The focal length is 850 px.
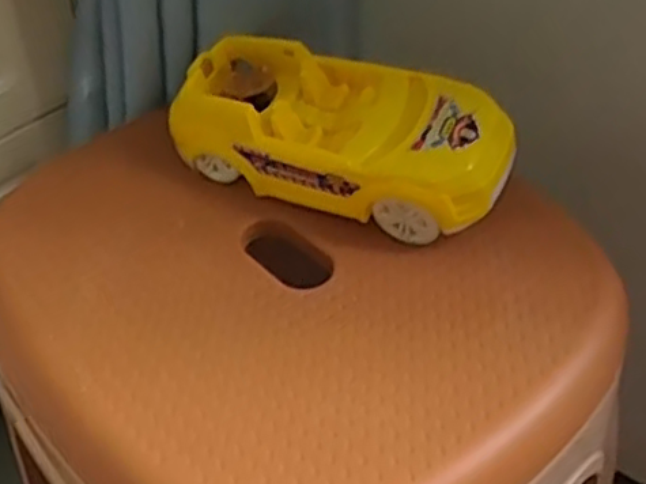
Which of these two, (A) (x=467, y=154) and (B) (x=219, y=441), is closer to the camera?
(B) (x=219, y=441)

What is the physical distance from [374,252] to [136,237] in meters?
0.127

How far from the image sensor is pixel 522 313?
0.409 meters

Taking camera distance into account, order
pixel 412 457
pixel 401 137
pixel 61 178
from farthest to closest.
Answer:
pixel 61 178 > pixel 401 137 > pixel 412 457

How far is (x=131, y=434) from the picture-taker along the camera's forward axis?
358 millimetres

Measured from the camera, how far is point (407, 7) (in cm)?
72.5

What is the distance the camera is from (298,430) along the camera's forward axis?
361 mm

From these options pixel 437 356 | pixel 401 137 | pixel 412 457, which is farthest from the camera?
pixel 401 137

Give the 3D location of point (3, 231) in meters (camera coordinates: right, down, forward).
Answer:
(-0.172, -0.005, 0.453)

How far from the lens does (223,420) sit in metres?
0.365

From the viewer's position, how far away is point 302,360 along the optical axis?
1.282ft

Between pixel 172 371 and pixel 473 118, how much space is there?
194mm

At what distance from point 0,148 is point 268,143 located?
0.704ft

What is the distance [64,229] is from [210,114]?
9.9 centimetres

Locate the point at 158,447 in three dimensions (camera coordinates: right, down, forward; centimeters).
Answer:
(-6.9, 8.6, 35.3)

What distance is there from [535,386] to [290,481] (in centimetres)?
11.8

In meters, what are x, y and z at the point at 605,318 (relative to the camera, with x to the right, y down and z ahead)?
(0.137, 0.037, 0.412)

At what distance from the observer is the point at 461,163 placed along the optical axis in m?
0.418

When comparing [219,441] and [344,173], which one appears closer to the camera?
[219,441]

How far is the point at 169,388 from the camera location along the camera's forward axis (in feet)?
1.241

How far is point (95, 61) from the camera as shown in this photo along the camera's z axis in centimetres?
53.1

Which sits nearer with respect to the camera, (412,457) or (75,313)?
(412,457)

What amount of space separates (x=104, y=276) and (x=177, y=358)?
65 millimetres
